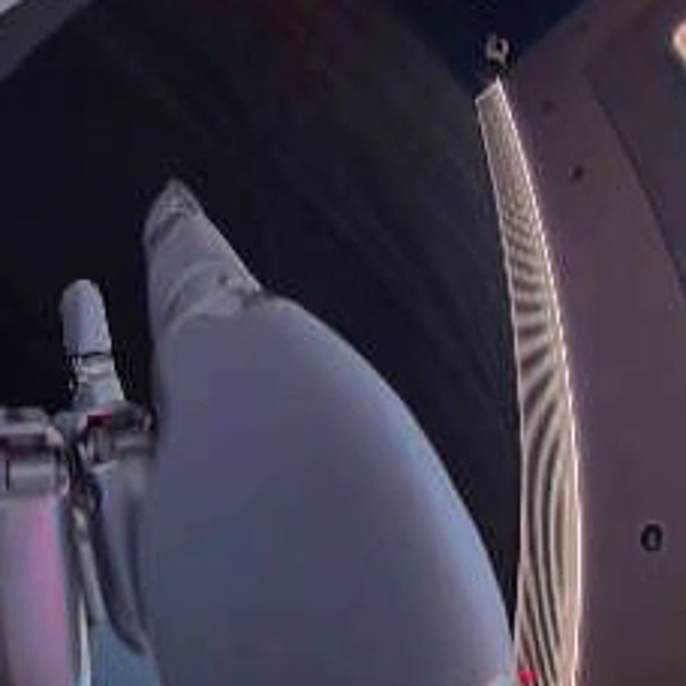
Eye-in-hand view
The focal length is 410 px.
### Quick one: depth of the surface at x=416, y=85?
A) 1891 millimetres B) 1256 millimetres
A) 1891 millimetres

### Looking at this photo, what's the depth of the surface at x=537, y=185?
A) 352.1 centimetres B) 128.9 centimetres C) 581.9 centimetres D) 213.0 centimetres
D) 213.0 centimetres

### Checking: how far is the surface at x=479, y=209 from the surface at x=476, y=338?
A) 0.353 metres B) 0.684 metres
B) 0.684 metres

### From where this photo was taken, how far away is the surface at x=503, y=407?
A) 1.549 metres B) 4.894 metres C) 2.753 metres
A) 1.549 metres

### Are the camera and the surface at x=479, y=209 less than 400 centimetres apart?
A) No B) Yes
B) Yes

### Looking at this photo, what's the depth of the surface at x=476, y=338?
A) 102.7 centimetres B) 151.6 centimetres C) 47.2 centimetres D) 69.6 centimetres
B) 151.6 centimetres

